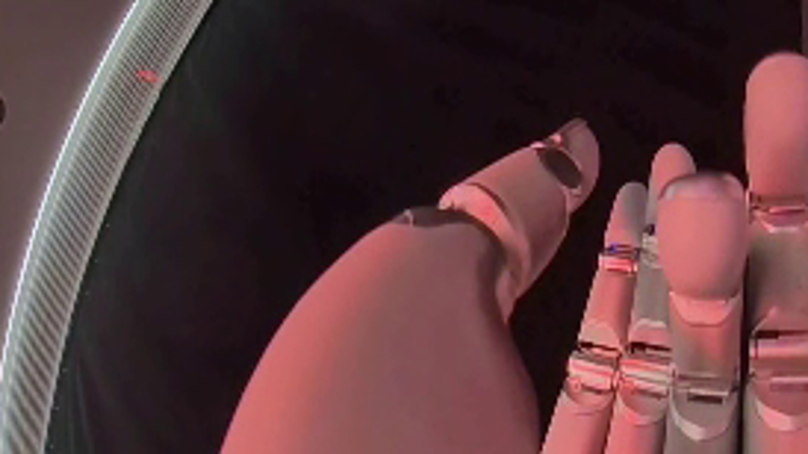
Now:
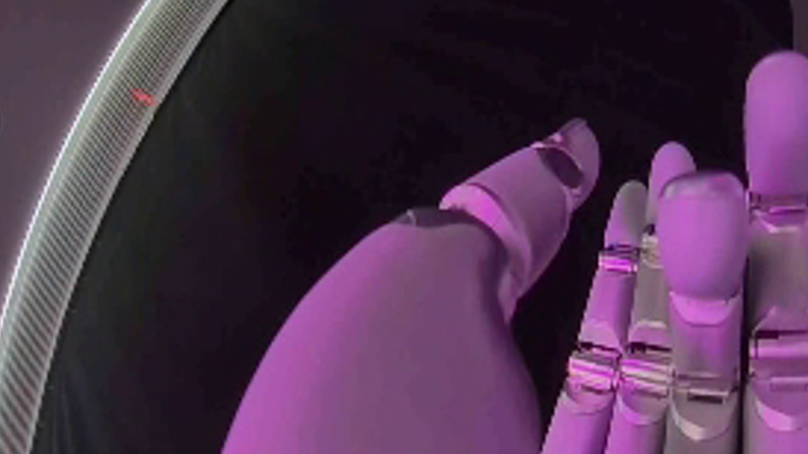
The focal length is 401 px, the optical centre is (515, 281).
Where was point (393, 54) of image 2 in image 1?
[399, 18]
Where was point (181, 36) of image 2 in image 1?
[184, 14]
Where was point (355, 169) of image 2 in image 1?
[364, 133]
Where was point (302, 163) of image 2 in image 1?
[311, 130]
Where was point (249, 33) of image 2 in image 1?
[253, 6]
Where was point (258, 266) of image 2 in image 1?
[269, 234]
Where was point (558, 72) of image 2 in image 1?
[565, 30]
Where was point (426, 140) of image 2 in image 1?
[434, 101]
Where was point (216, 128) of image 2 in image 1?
[223, 101]
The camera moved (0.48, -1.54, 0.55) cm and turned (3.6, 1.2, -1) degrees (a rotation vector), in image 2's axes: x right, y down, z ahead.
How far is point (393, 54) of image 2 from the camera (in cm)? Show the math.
Match in image 1: (399, 18)
Lens distortion: too large to triangulate
Depth ≈ 76.3 cm
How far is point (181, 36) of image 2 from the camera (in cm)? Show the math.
Match in image 1: (184, 14)
Lens distortion: too large to triangulate
Depth ≈ 85.8 cm
